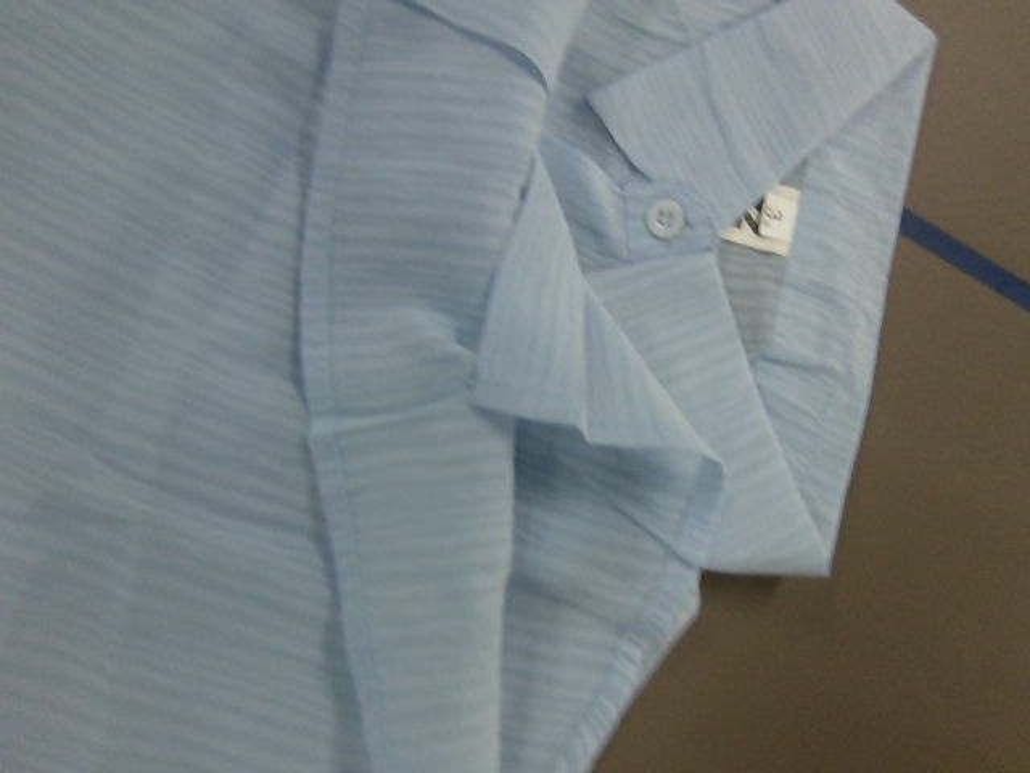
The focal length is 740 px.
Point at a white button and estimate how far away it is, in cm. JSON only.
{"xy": [667, 213], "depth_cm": 24.1}
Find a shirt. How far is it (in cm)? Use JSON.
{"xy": [403, 387], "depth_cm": 20.7}
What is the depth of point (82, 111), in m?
0.201
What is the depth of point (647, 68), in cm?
24.4
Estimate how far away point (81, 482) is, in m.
0.193
